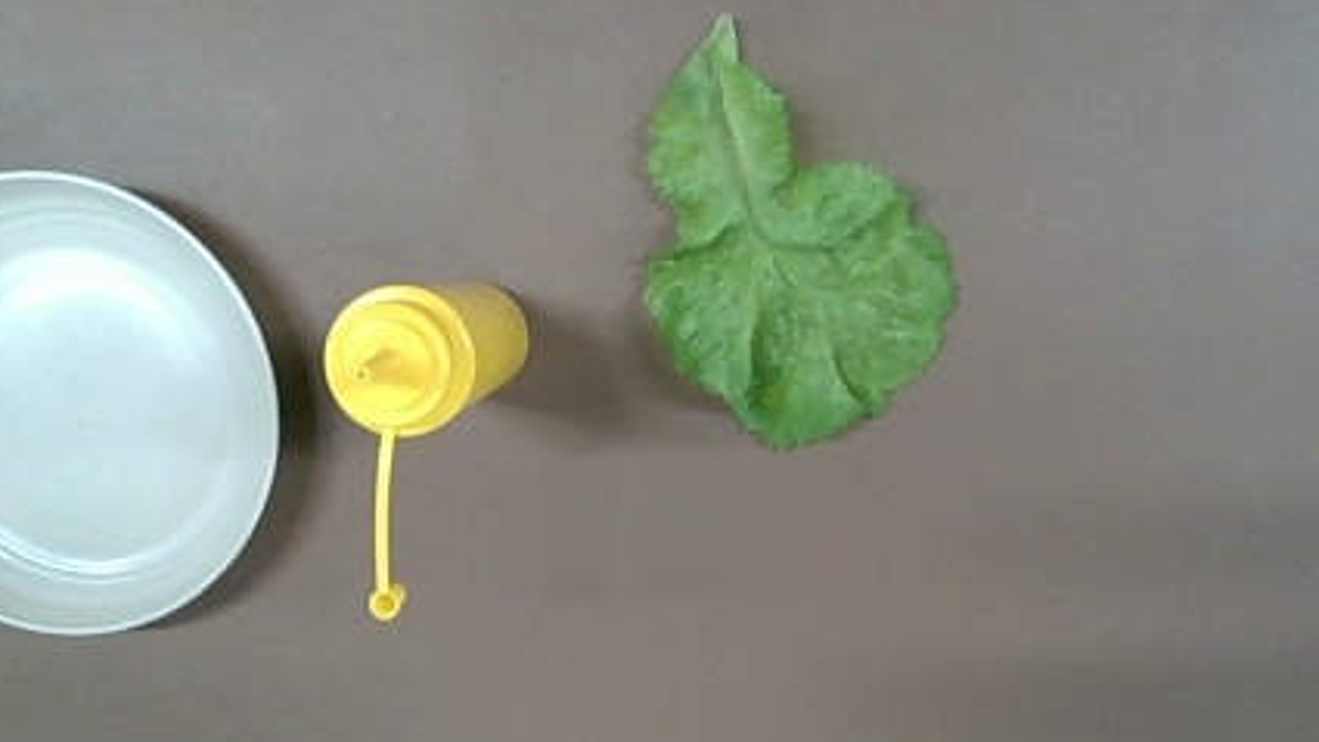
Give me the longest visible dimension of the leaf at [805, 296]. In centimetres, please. 14.4
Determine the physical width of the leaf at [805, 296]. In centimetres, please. 10.0
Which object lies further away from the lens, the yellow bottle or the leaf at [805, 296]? leaf
